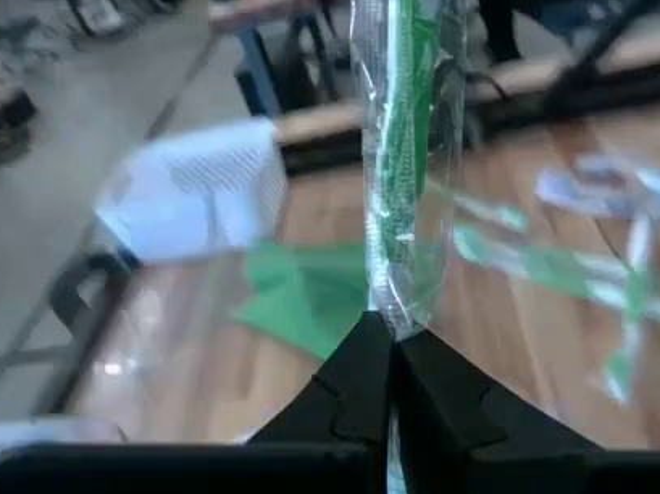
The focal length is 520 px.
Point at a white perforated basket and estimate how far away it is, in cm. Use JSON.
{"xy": [192, 200], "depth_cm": 53.1}
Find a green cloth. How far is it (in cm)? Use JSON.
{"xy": [307, 278], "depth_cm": 46.2}
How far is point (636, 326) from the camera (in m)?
0.382
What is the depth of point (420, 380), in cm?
7.7
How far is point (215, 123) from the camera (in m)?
3.123
